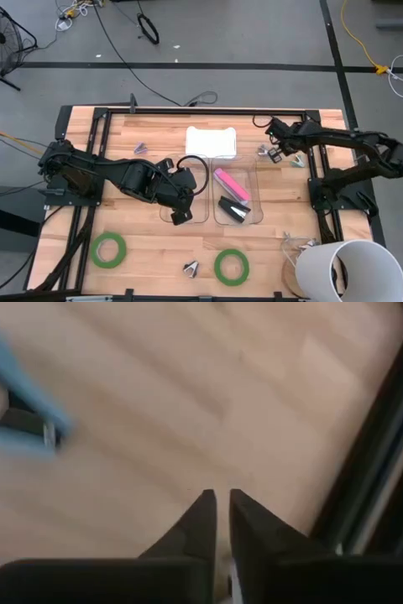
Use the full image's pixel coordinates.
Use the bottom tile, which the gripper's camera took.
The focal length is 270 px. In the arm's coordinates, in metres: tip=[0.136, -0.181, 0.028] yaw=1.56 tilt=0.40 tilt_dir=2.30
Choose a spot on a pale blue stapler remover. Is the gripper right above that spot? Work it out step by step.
Pale blue stapler remover: at (4, 420)
Where the gripper would land: (195, 482)
Gap right in the picture ≈ -0.086 m
Gap up in the picture ≈ 0.032 m
Picture right, in the arm's axes = (cos(yaw), sin(yaw)) = (cos(1.56), sin(1.56)) = (0.011, 1.000)
Picture up, in the arm's axes = (-sin(yaw), cos(yaw)) = (-1.000, 0.011)
Move = gap right · picture right + gap up · picture up = -0.086 · (0.011, 1.000) + 0.032 · (-1.000, 0.011) = (-0.033, -0.086) m
Target = tip + move = (0.136, -0.181) + (-0.033, -0.086) = (0.103, -0.267) m
Length of the move = √((-0.033)² + (-0.086)²) = 0.092 m
Lined up (within 0.02 m)? 0.092 ≥ 0.02, so no
